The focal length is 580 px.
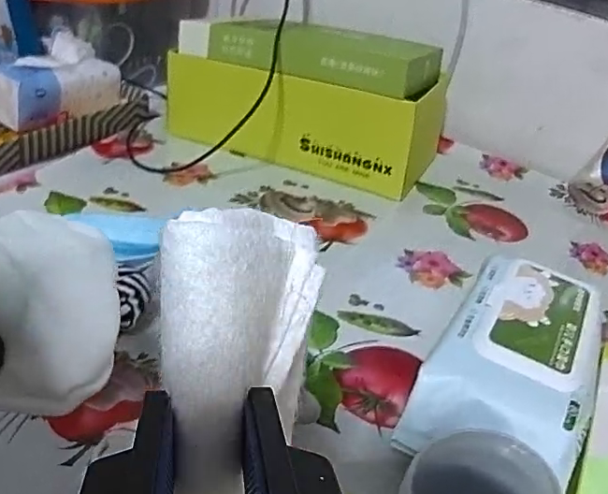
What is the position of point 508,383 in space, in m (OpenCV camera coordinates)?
(0.096, 0.061, 0.250)

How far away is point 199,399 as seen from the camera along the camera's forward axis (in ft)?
0.376

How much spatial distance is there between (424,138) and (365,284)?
0.195 meters

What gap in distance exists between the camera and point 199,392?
116 millimetres

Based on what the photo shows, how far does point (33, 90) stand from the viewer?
0.537 m

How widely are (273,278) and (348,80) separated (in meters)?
0.391

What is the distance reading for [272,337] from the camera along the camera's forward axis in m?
0.123

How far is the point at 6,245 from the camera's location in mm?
161

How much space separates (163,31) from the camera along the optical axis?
0.708 meters

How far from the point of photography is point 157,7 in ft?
2.233

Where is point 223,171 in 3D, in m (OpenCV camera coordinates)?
(-0.074, -0.070, 0.527)

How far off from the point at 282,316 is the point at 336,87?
39.6 centimetres

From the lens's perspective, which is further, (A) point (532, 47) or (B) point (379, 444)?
(A) point (532, 47)

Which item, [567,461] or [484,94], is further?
[484,94]

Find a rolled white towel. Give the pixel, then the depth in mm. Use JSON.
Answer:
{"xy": [223, 334], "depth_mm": 116}

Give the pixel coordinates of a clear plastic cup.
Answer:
[484, 488]

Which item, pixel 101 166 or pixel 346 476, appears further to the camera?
pixel 101 166

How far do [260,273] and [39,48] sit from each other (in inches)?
27.95

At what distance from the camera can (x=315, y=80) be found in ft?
1.620
